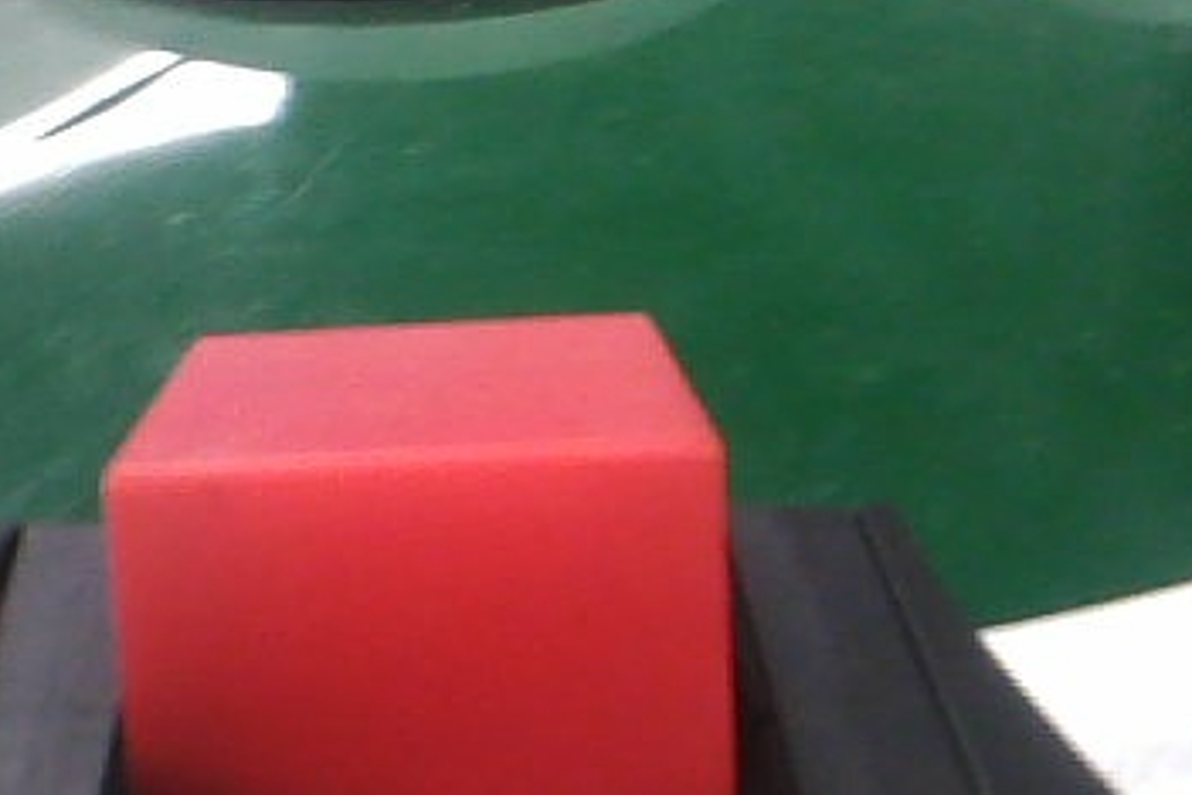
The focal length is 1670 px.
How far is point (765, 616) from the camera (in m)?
0.103
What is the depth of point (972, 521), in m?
0.497
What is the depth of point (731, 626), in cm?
10.3
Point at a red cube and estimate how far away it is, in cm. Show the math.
Position in the image: (422, 552)
Edges: (128, 691), (729, 661)
Apparent size = sqrt((729 - 128)**2 + (691 - 661)**2) = 602 px
Real size ~ 3.5 cm
Distance = focal length * real size / apparent size = 1670 * 3.5 / 602 = 9.7 cm
